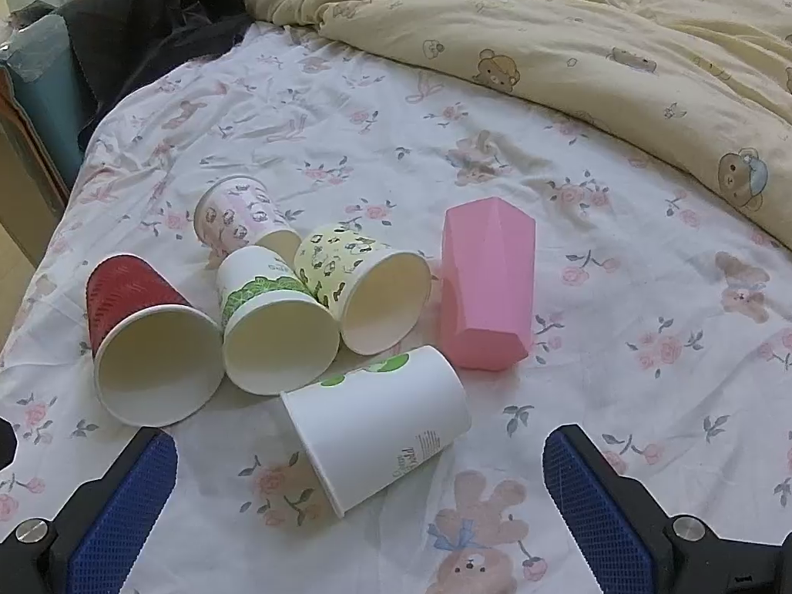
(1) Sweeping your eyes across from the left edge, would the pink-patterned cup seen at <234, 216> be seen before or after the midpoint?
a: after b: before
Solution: b: before
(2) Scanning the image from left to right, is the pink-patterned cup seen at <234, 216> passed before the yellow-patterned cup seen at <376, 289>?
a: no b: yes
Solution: b: yes
